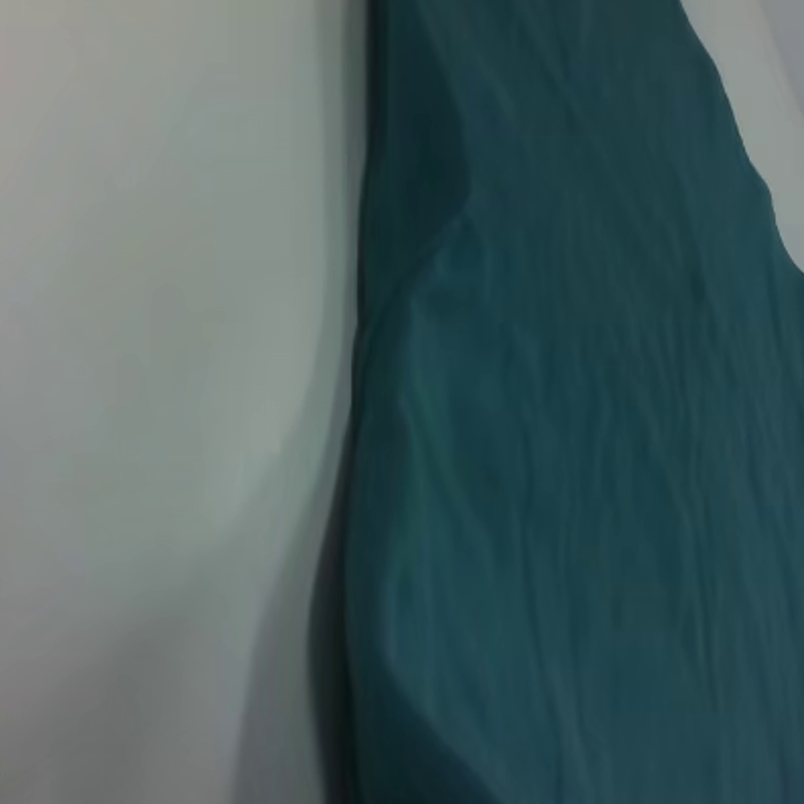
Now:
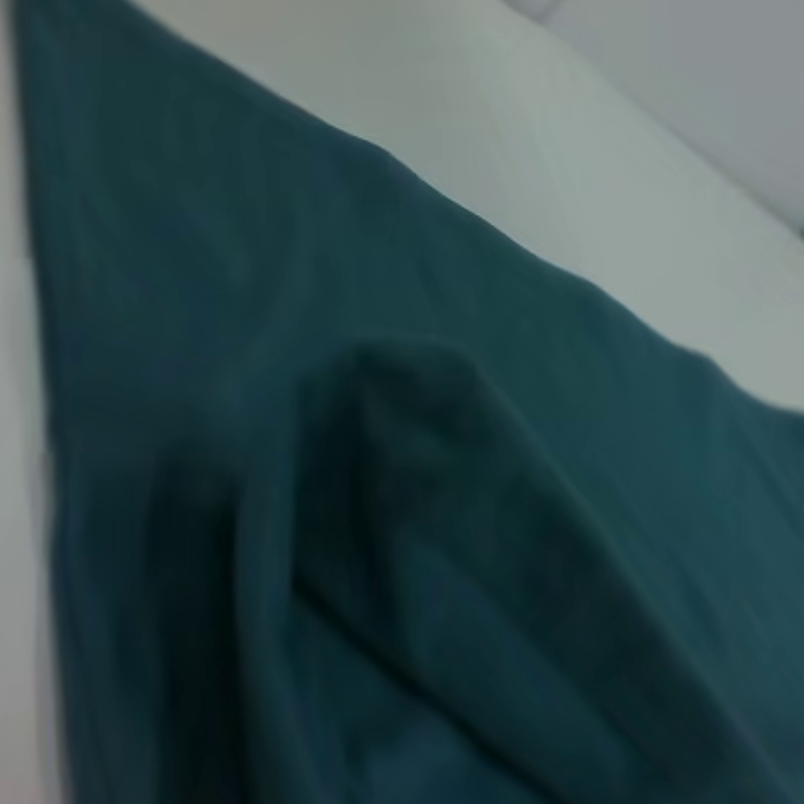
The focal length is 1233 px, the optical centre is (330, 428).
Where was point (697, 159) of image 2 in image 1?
out of view
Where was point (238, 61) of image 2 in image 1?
out of view
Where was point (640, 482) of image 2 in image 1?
[711, 362]
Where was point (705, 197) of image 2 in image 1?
out of view
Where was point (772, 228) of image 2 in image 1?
out of view
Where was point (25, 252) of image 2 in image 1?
out of view
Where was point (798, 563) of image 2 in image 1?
[789, 493]
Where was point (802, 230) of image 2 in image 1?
out of view
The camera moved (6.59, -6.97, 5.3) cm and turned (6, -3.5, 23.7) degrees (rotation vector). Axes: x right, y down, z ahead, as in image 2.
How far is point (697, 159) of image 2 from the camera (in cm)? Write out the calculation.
In image 1: out of view, so can't triangulate
Depth ≈ 101.3 cm
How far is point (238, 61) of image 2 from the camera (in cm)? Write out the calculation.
In image 1: out of view, so can't triangulate
Depth ≈ 50.8 cm
